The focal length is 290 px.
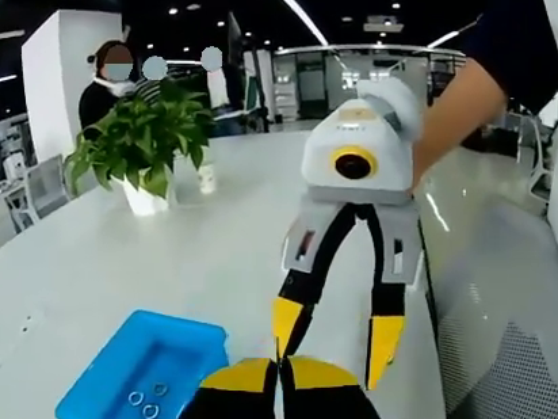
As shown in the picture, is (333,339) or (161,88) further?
(161,88)

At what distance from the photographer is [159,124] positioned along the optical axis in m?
0.58

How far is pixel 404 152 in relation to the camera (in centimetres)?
17.0

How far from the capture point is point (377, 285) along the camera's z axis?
6.76 inches

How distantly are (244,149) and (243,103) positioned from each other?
81.4 cm

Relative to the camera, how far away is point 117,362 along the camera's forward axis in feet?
0.78

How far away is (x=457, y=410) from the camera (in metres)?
0.19

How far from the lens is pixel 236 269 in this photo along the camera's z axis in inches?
17.46

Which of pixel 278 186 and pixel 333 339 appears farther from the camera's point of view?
pixel 278 186

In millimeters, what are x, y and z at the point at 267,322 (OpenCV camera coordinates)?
(-14, 137, 331)

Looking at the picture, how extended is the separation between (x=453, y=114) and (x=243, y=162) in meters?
0.94

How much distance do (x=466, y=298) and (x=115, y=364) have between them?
40.5cm

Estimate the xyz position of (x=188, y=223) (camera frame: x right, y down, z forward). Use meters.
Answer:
(-0.205, 0.029, 0.630)

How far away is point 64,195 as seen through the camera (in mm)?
2066

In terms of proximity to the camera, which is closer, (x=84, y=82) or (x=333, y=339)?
(x=333, y=339)

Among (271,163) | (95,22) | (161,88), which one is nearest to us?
(161,88)

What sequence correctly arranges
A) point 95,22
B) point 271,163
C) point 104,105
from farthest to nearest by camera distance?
point 95,22
point 104,105
point 271,163

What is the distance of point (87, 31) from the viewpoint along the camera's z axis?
2315mm

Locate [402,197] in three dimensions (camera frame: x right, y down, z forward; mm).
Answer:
(85, -9, 183)

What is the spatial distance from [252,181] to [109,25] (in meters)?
3.54

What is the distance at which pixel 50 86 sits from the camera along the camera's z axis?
2208 millimetres

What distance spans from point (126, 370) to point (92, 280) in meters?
0.27

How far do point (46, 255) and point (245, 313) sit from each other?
1.908 feet
